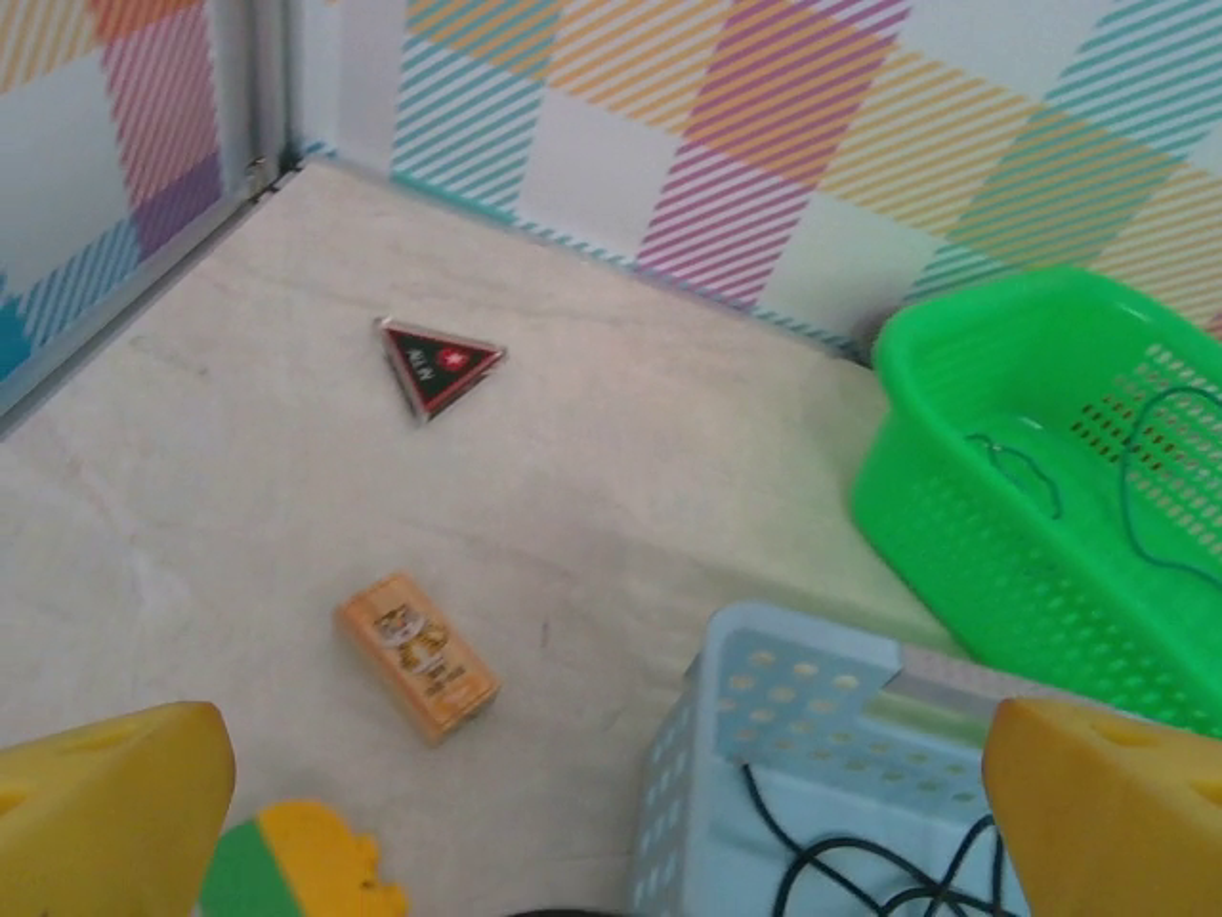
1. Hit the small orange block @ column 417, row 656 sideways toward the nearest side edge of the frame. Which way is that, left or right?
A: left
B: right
A
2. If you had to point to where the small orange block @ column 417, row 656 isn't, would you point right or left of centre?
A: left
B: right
B
